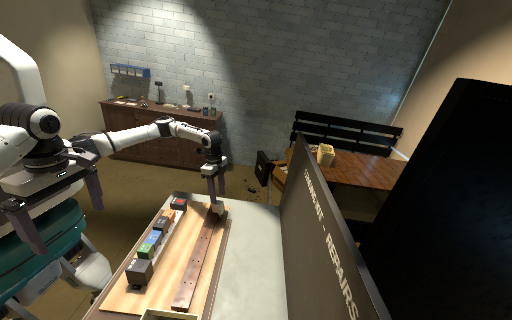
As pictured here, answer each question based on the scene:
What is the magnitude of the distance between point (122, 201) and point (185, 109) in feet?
4.233

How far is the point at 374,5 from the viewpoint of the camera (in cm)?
208.3

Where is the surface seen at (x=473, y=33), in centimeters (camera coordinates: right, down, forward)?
(193.7, -112.7, 172.9)

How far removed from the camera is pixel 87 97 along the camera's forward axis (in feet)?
7.758

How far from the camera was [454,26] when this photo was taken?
191.9 cm

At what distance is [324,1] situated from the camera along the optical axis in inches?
82.38

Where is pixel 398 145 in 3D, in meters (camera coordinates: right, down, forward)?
(1.777, -0.181, 2.420)

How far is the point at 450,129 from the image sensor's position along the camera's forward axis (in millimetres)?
453

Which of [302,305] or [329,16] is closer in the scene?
[302,305]

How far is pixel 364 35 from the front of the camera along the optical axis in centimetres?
221.4

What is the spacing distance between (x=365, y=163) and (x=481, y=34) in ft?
4.830

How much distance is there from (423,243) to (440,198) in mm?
187

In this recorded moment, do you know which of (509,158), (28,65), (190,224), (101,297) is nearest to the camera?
(28,65)

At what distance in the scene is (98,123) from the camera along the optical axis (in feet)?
8.490

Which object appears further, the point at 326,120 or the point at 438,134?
the point at 326,120

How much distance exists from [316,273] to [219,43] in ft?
8.415

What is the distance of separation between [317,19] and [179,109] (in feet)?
6.330

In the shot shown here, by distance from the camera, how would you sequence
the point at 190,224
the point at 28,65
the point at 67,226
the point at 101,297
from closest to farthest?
the point at 28,65 < the point at 101,297 < the point at 67,226 < the point at 190,224

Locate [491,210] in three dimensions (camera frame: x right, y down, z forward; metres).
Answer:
(0.687, 0.147, 0.566)

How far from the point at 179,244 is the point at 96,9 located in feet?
9.708

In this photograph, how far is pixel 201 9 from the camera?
2.176m

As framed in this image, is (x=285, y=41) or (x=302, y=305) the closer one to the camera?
(x=302, y=305)

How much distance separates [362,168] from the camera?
1600 millimetres
